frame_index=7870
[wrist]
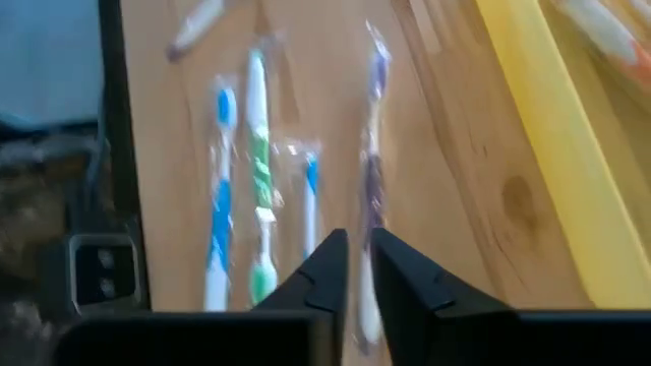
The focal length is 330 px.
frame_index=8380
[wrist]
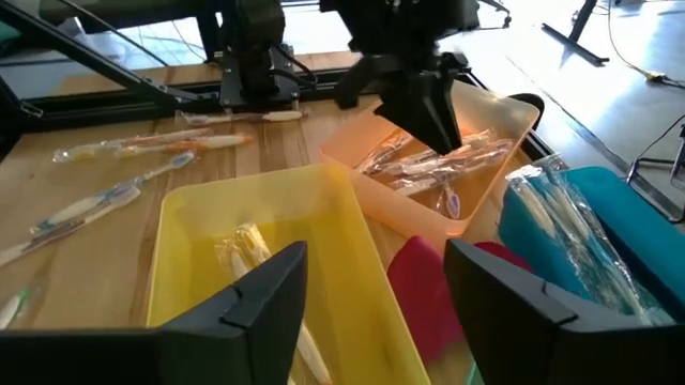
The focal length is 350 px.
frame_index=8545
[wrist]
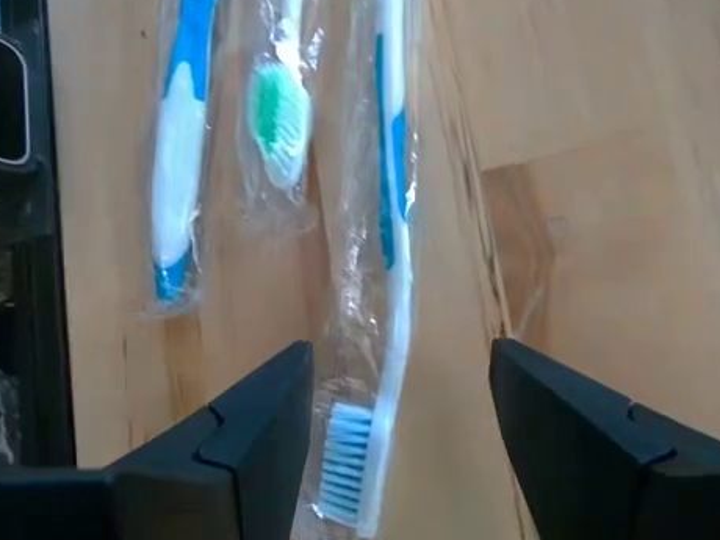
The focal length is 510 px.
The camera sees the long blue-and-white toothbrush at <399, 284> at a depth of 5.2 inches.
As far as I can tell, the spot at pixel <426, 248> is 5.1 inches from the camera.
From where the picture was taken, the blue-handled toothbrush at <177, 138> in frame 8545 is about 5.8 inches away.
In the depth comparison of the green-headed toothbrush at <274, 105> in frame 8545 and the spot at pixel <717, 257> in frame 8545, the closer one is the spot at pixel <717, 257> in frame 8545.
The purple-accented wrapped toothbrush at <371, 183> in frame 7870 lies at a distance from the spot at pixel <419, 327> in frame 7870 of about 5.8 inches.
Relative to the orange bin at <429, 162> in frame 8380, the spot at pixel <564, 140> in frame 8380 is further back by 58.5 inches.
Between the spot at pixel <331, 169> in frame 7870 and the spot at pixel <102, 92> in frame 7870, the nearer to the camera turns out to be the spot at pixel <331, 169> in frame 7870.
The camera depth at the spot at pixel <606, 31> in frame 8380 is 116.7 inches.
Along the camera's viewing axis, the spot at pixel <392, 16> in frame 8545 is 5.4 inches out.
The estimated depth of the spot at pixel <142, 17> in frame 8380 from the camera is 30.3 inches.
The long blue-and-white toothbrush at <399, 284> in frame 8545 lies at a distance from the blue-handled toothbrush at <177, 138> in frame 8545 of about 3.1 inches.
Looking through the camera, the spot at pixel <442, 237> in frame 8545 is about 5.1 inches away.
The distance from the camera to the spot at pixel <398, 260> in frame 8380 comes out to 13.4 inches.
